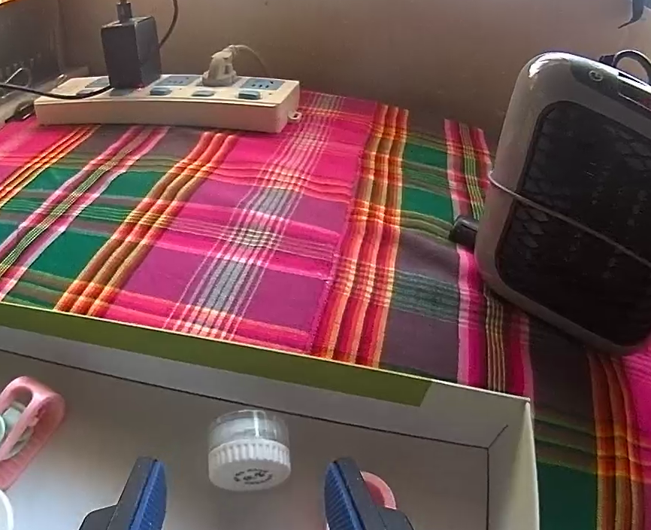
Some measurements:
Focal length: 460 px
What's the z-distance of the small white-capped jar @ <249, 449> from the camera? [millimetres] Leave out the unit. 128
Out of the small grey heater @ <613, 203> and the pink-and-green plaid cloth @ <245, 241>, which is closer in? small grey heater
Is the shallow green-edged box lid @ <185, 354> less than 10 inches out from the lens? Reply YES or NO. YES
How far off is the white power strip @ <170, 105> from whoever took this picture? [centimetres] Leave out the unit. 36.3
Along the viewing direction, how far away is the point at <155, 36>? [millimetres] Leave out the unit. 378
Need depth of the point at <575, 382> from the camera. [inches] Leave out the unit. 7.9
